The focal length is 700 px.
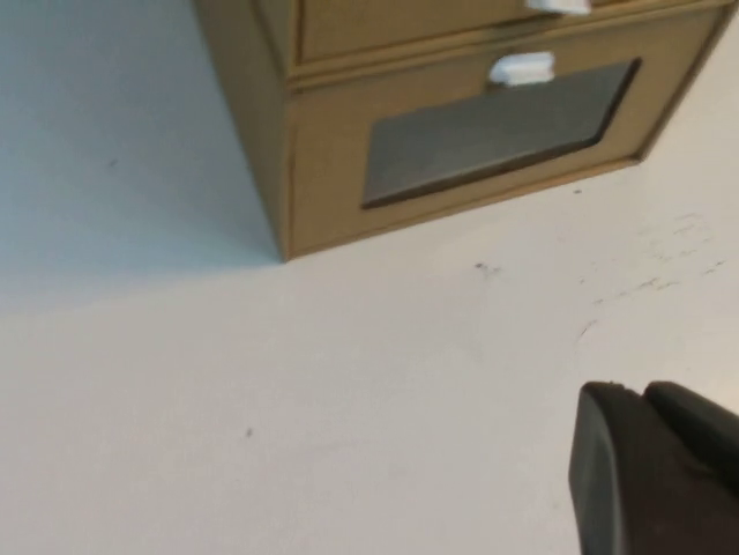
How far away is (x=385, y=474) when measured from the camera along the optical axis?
0.386m

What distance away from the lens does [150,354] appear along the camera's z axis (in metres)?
0.421

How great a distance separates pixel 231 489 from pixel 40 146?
0.935 ft

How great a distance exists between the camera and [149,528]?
36.9 cm

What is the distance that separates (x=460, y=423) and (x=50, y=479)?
225 millimetres

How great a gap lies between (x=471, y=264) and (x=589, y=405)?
0.347 metres

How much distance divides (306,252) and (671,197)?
9.96 inches

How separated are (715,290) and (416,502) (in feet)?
0.759

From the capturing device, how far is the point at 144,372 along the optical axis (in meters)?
0.415

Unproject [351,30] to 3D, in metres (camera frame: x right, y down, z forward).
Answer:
(-0.008, -0.108, 0.299)

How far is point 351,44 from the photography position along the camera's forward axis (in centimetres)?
30.5

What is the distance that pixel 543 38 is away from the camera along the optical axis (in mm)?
345

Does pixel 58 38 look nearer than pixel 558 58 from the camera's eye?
No

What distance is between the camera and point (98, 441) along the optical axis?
0.393m

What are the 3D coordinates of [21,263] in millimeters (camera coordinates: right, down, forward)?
(-221, -14, 449)

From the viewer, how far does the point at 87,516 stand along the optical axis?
371mm

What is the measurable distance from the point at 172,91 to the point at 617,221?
33.4 cm

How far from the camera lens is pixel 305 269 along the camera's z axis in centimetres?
45.1

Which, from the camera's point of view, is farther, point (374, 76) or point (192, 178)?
point (192, 178)

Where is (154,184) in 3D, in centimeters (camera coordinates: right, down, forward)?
(-14.9, -7.0, 48.5)
